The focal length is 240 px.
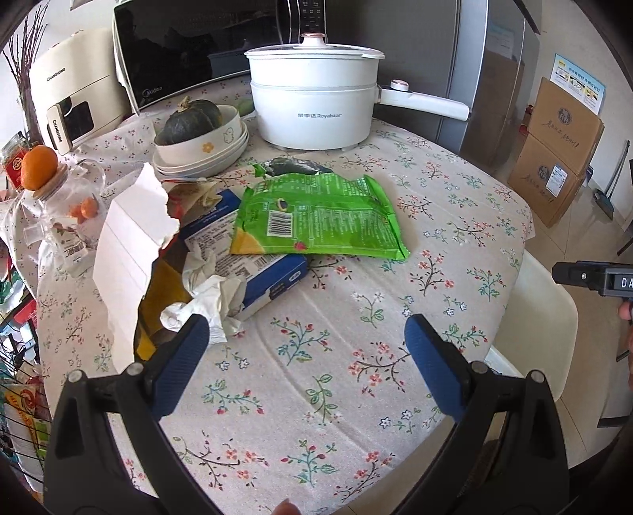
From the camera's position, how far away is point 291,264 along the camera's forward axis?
22.2 cm

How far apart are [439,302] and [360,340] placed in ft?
0.301

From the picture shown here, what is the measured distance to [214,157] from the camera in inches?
12.63

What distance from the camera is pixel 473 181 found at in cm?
34.4

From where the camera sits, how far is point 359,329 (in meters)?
0.207

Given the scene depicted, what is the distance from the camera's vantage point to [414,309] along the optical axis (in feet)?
0.692

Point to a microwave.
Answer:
[198, 51]

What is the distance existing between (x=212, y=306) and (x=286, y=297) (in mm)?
86

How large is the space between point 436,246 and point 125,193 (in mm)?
355

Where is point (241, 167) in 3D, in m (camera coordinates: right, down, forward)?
(-0.101, -0.129, 0.360)

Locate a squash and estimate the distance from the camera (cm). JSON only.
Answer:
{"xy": [192, 121], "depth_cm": 30.0}

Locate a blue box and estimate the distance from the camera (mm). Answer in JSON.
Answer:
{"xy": [253, 272], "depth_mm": 217}

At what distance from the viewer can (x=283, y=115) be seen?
33.5 centimetres

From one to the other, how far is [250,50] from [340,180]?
286 mm

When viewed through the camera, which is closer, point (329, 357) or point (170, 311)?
point (170, 311)

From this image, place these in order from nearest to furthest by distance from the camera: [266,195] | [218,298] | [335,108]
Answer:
[218,298], [266,195], [335,108]

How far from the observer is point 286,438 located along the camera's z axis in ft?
0.481

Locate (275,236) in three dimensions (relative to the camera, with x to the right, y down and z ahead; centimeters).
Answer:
(-2.9, -1.2, 23.2)

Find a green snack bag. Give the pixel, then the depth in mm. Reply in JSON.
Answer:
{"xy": [320, 216], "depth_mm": 251}

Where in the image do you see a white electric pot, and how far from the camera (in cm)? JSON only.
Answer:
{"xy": [316, 103], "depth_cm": 30.9}

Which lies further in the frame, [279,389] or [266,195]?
[266,195]

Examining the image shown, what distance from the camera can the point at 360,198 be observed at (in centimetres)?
27.6
